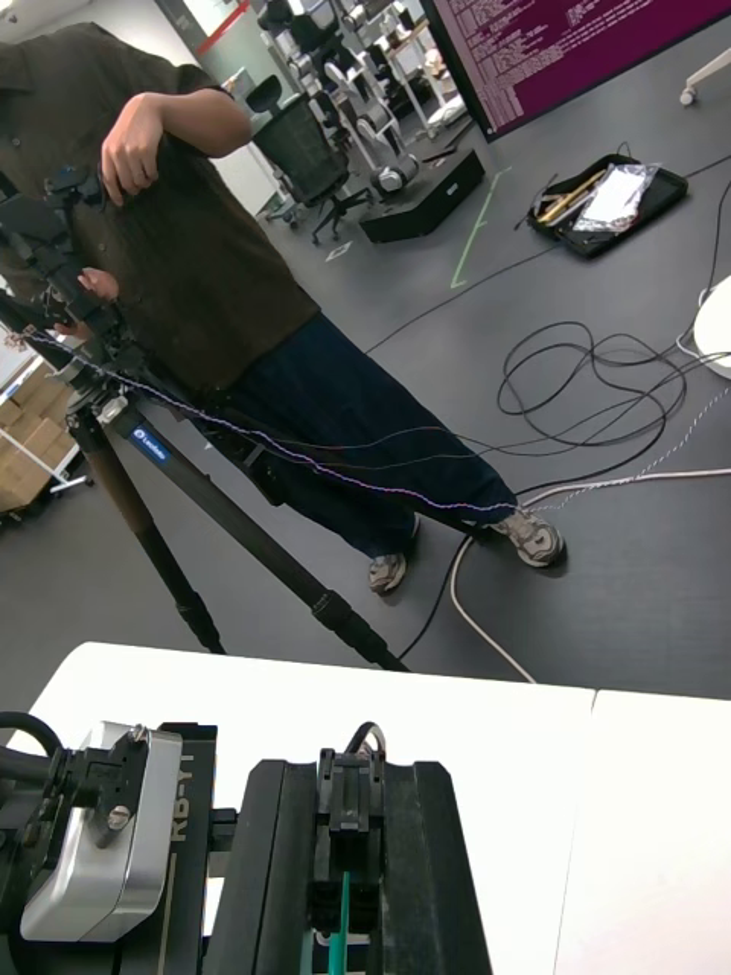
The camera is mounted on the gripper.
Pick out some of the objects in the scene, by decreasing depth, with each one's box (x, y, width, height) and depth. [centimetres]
- cardboard box: [41, 431, 34, 38]; 431.7 cm
- cardboard box: [43, 382, 29, 48]; 429.7 cm
- black office chair: [247, 76, 126, 169]; 399.5 cm
- black platform box: [359, 151, 125, 91]; 330.9 cm
- silver plastic bag: [573, 165, 86, 68]; 225.2 cm
- black tray: [527, 154, 161, 105]; 215.3 cm
- gray sneaker: [369, 515, 51, 81]; 174.2 cm
- gray sneaker: [490, 509, 75, 59]; 147.5 cm
- large monitor: [425, 0, 304, 139]; 132.0 cm
- black tripod: [0, 169, 408, 503]; 68.8 cm

